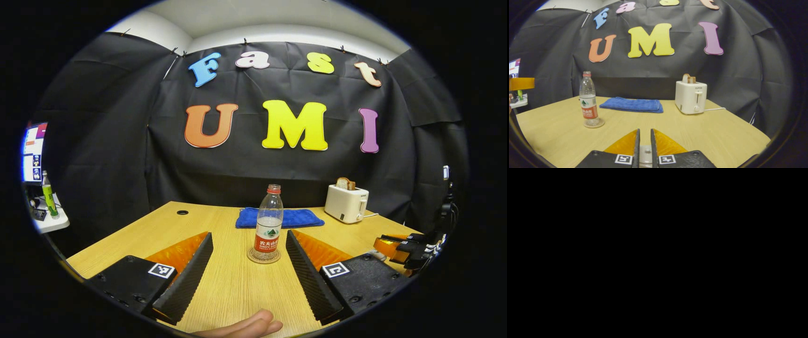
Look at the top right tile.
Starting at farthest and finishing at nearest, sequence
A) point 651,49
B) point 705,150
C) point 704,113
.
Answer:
point 651,49
point 704,113
point 705,150

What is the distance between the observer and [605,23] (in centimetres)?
71.7

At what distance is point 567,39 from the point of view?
668 mm

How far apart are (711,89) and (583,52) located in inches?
48.37

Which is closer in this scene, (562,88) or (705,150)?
(705,150)

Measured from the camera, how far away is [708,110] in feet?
1.666

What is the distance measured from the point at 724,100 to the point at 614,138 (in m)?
0.759

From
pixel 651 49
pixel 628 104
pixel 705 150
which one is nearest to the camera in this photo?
pixel 705 150

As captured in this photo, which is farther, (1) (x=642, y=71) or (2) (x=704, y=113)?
(1) (x=642, y=71)

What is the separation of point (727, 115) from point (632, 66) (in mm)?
712

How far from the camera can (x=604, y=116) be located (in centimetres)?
39.1

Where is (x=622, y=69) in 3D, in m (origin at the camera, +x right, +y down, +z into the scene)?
(-0.270, -0.134, 0.727)

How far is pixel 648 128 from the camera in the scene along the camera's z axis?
338 mm

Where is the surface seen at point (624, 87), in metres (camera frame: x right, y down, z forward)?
(-0.263, 0.027, 0.752)

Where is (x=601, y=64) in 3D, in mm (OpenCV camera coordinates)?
(-476, -204, 745)

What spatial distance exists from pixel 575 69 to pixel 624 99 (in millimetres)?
736

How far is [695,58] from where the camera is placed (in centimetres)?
63.3

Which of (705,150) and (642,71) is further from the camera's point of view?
(642,71)

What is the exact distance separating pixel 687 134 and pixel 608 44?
0.895 metres

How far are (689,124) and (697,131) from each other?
55 millimetres

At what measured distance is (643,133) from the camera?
0.967ft

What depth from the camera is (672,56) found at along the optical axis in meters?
0.662

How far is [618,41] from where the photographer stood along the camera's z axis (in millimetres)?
709
